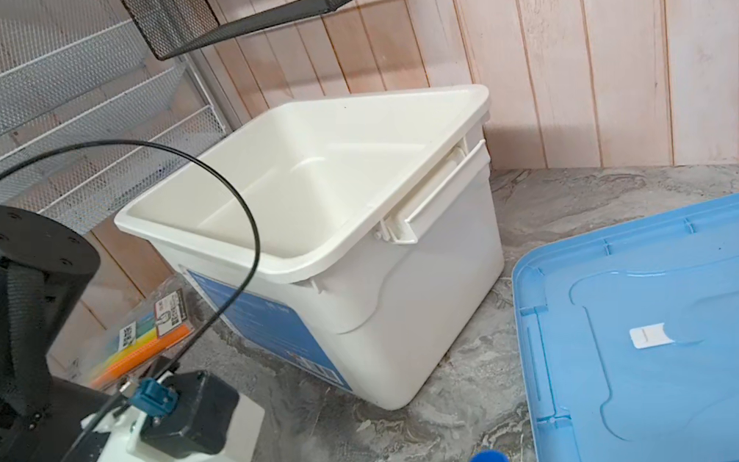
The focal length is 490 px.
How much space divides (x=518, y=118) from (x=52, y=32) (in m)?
0.631

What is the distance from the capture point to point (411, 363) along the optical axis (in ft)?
1.280

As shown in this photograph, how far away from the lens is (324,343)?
1.256ft

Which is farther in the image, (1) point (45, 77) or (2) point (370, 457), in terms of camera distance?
(1) point (45, 77)

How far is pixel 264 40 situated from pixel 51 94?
0.924ft

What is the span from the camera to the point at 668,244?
407 millimetres

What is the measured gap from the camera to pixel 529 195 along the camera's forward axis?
0.570m

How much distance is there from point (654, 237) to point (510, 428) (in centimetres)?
22.0

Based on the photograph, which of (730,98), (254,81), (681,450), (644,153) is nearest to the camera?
(681,450)

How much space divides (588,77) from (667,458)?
375 millimetres

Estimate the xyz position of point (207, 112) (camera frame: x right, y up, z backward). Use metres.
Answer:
(-0.229, 0.163, -0.770)

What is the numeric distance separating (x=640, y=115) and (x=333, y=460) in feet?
1.452

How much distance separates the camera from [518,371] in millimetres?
384

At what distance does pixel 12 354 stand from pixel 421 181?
0.235 m

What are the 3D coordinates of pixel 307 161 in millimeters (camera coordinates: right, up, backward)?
(-73, 81, -639)

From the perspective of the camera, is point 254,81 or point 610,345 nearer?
point 610,345

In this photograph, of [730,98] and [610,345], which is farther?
[730,98]

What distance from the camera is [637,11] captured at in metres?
0.448

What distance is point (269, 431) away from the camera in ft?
1.493

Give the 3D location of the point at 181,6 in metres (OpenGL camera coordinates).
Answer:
(-0.249, 0.289, -0.726)

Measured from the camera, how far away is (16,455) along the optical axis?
276 mm

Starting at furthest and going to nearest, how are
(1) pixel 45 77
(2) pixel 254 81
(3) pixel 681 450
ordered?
(2) pixel 254 81 > (1) pixel 45 77 > (3) pixel 681 450

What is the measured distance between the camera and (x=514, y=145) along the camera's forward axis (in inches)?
24.10
